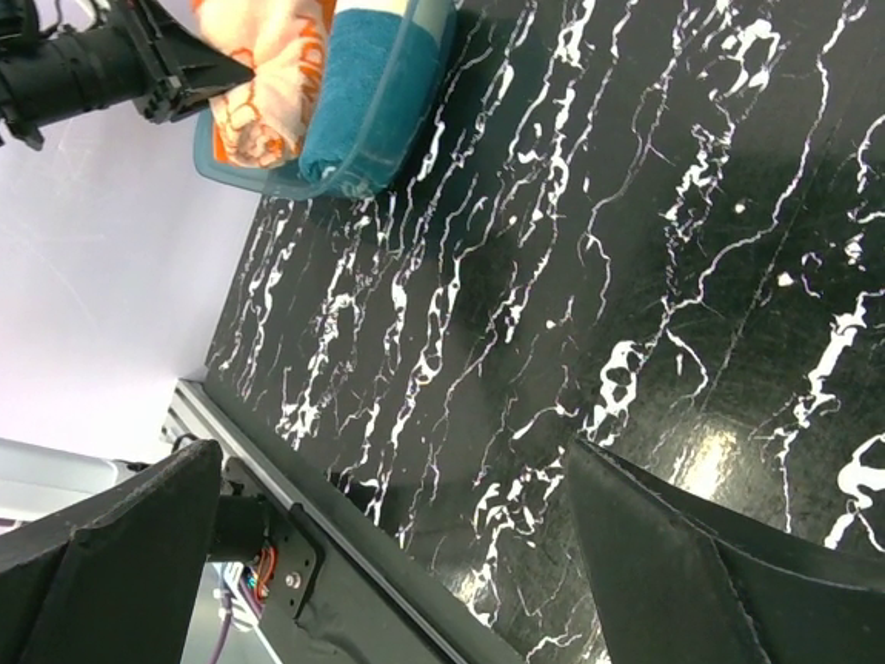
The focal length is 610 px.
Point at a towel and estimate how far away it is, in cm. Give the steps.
Location: (350, 73)
Endpoints: (323, 80), (428, 105)
Span in pixels = √((428 − 323)² + (105 − 80)²) = 108 px
Actual span ≈ 9.0 cm
Depth = focal length × actual span ÷ span in pixels = 610 × 9.0 ÷ 108 = 50.8 cm
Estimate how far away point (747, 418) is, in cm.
30.0
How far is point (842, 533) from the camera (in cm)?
26.4
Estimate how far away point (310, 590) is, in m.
0.52
